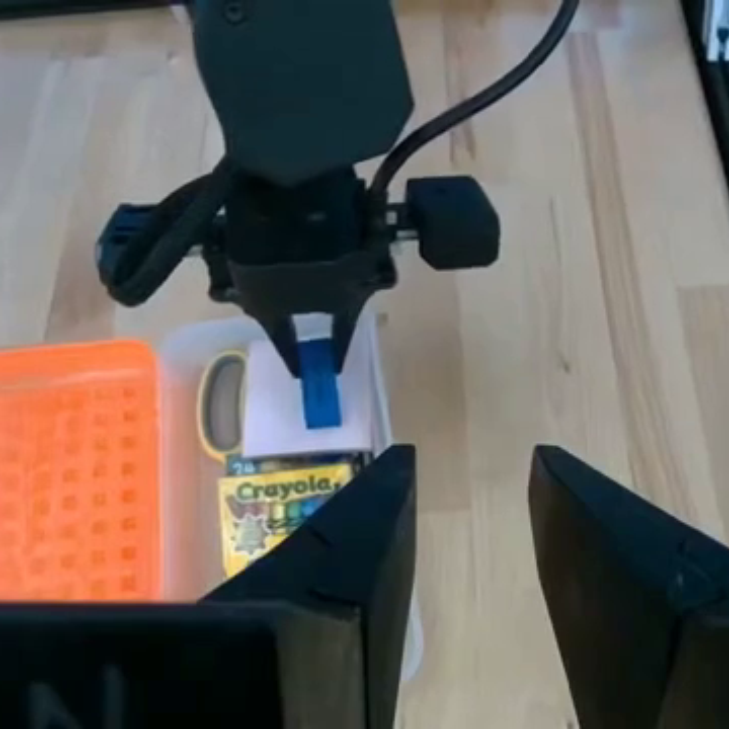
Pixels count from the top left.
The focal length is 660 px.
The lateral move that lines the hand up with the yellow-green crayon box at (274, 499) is 0.085m left.
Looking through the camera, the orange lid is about 0.388m away.
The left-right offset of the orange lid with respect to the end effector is 0.241m left.
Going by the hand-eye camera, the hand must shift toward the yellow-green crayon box down.
